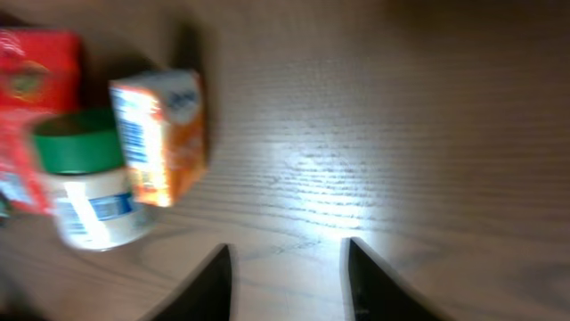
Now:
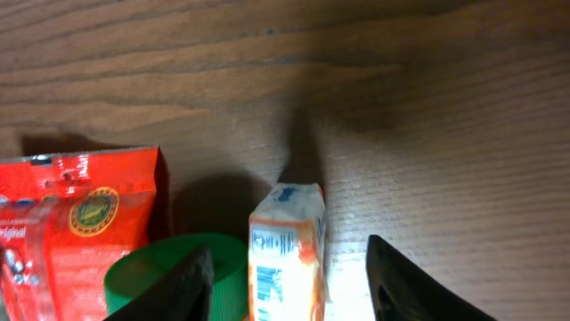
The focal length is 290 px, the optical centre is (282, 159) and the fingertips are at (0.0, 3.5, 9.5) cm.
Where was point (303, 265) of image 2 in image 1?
[154, 122]
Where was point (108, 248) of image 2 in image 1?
[41, 110]
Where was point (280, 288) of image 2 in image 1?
[140, 136]
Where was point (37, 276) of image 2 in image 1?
out of view
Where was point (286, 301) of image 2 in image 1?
[145, 146]
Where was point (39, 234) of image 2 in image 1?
out of view
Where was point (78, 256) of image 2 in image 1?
[19, 114]
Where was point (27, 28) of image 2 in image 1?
out of view
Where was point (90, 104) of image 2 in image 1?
out of view
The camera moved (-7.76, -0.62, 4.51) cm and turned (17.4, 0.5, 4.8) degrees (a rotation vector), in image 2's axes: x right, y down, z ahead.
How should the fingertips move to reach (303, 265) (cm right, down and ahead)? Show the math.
Match in image 1: (154, 122)
Lens distortion: small
With the camera's turn undone = (154, 122) rotated by (-17.4, -0.5, -4.8) degrees = (150, 222)
Parallax in x = 150 - 303 = -153 px
Pixels from centre = 150 - 282 = -132 px
Depth = (focal length * move right - pixels from centre * move ahead) / parallax = (290 * (-7.76) - (-132) * 4.51) / (-153) = (-2250.4 - (-595.32)) / (-153) = -1655.08 / (-153) = 10.8 cm
Right of the camera = (x - centre x) * depth / focal length = (303 - 282) * 10.8 / 290 = 0.8 cm
Down from the camera = (y - centre y) * depth / focal length = (265 - 159) * 10.8 / 290 = 3.9 cm
From the fingertips = (right, down, depth) - fingertips = (0.8, 3.9, 10.8) - (0.0, 3.5, 9.5) = (0.8, 0.4, 1.3) cm
Would the fingertips close on that exact spot? maybe
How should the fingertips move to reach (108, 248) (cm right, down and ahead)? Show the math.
Match in image 1: (41, 110)
Lens distortion: small
With the camera's turn undone = (41, 110) rotated by (-17.4, -0.5, -4.8) degrees = (36, 219)
Parallax in x = 36 - 108 = -72 px
Pixels from centre = 36 - 282 = -246 px
Depth = (focal length * move right - pixels from centre * move ahead) / parallax = (290 * (-7.76) - (-246) * 4.51) / (-72) = (-2250.4 - (-1109.46)) / (-72) = -1140.94 / (-72) = 15.8 cm
Right of the camera = (x - centre x) * depth / focal length = (108 - 282) * 15.8 / 290 = -9.5 cm
Down from the camera = (y - centre y) * depth / focal length = (248 - 159) * 15.8 / 290 = 4.8 cm
From the fingertips = (right, down, depth) - fingertips = (-9.5, 4.8, 15.8) - (0.0, 3.5, 9.5) = (-9.5, 1.3, 6.3) cm
Would the fingertips close on that exact spot? no
